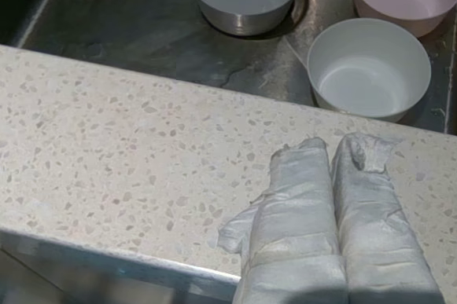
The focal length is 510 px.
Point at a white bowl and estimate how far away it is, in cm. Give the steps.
Position in the image: (369, 67)
Edge pixels: (306, 55), (431, 80)
Apparent size = sqrt((431 - 306)**2 + (80 - 55)**2) = 127 px
Physical size ~ 12.9 cm
Depth = focal length * physical size / apparent size = 510 * 12.9 / 127 = 51.8 cm
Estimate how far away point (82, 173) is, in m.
0.242
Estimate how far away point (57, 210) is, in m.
0.234
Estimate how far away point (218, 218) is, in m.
0.234
